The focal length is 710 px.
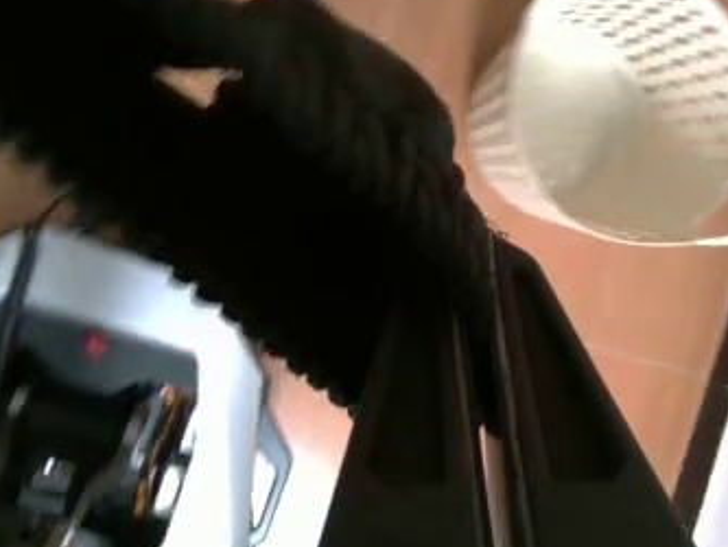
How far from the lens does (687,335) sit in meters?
1.377

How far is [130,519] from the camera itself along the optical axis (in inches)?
40.65

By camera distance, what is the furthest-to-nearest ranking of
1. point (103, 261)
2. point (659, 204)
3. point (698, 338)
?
point (698, 338) → point (659, 204) → point (103, 261)

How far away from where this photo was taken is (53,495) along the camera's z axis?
950mm

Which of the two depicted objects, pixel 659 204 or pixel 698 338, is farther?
pixel 698 338

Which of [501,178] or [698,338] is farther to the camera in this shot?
[698,338]

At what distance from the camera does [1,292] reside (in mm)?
927

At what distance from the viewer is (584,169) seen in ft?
4.215

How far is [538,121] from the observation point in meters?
1.265

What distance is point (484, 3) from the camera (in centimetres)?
124.3

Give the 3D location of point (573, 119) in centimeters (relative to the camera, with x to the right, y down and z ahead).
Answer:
(38.3, -28.0, 127.5)

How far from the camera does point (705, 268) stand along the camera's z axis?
1.365 meters

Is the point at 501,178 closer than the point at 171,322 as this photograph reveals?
No

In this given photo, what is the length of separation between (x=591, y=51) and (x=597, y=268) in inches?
15.55

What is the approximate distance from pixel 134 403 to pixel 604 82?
0.955 metres

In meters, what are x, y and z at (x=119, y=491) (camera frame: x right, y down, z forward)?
(-0.341, 0.305, 1.013)

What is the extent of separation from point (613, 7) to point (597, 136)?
24.6 cm

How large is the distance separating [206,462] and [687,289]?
3.150ft

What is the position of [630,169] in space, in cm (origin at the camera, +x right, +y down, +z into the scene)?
(47.4, -18.4, 123.5)

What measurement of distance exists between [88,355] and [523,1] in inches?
36.25

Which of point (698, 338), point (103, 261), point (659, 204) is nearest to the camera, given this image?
point (103, 261)

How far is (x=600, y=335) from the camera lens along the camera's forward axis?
1.344 meters

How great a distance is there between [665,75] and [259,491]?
927mm
